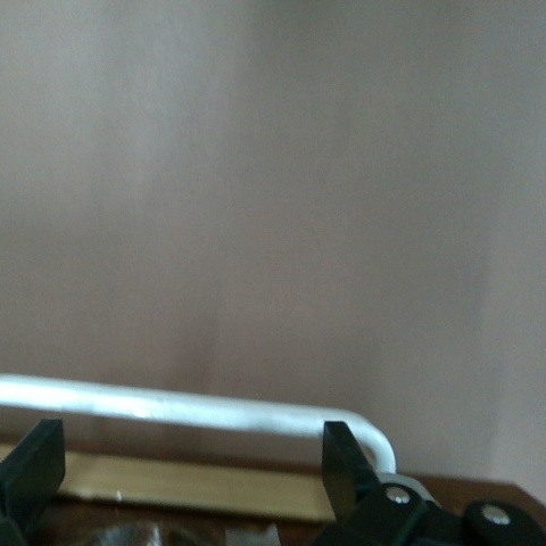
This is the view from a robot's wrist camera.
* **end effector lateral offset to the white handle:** 6.5 cm left
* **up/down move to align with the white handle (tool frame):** 2.0 cm up
